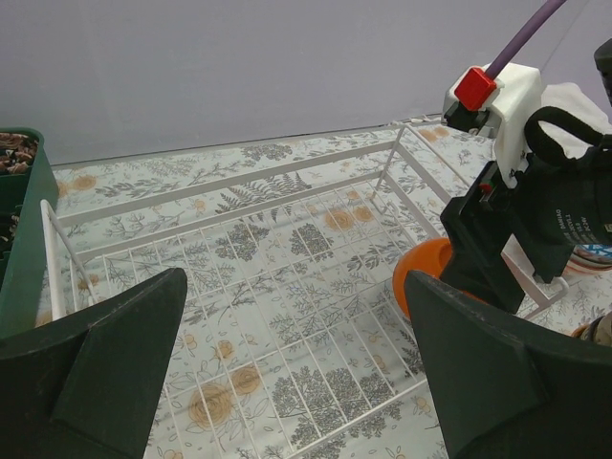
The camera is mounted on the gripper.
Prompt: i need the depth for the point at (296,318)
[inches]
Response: around 16.7 in

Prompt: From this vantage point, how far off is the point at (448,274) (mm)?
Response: around 315 mm

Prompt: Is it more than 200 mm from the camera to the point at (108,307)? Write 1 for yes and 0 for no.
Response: 0

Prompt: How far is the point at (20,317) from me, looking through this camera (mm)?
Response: around 340 mm

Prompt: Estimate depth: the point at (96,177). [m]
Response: around 0.518 m

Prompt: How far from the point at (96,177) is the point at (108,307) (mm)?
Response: around 487 mm

